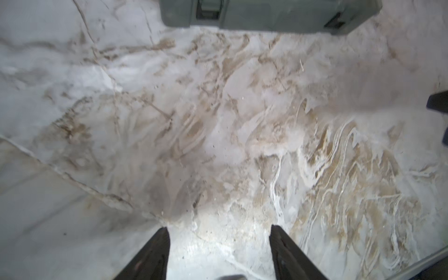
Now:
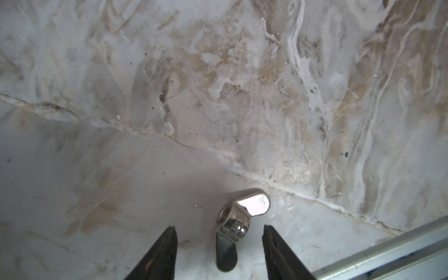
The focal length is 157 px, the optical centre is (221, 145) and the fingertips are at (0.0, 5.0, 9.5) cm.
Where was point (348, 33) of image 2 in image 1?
[299, 187]
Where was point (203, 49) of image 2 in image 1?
[225, 180]
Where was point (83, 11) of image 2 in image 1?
[159, 143]
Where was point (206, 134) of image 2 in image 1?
[217, 233]
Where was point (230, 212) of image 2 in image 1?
out of view
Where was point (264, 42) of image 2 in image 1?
[258, 183]
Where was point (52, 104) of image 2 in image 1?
[117, 196]
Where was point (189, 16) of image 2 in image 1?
[221, 160]
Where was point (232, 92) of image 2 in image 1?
[237, 208]
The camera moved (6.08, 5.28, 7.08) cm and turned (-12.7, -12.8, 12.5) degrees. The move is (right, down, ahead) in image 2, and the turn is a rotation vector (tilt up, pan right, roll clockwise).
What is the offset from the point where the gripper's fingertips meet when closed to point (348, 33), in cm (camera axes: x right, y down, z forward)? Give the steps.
In image 1: (299, 187)
Lens distortion: small, but non-square pixels can throw off triangulation
Depth ~ 11.0 cm
Right of the camera ~ 8.9 cm
Down from the camera ~ -7.4 cm
From the fingertips = (right, down, depth) - fingertips = (8.9, -7.4, 11.0) - (0.0, 5.0, 9.5) = (8.9, -12.4, 1.5) cm
Between the fingers? no
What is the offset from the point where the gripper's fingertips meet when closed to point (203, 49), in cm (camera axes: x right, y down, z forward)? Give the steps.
In image 1: (225, 180)
Lens distortion: small, but non-square pixels can throw off triangulation
Depth ~ 10.8 cm
Right of the camera ~ -1.2 cm
Down from the camera ~ -6.2 cm
From the fingertips = (right, down, depth) - fingertips = (-1.2, -6.2, 10.8) - (0.0, 5.0, 9.5) = (-1.2, -11.2, 1.3) cm
Between the fingers? no
